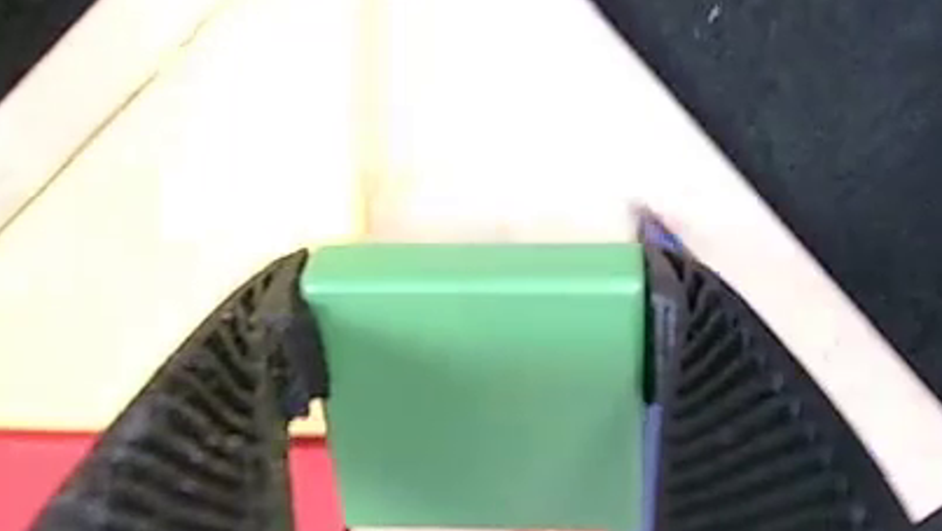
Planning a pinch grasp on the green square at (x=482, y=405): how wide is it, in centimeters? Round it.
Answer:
~4 centimeters.
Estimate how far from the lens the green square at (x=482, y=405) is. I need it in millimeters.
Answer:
~122 millimeters.
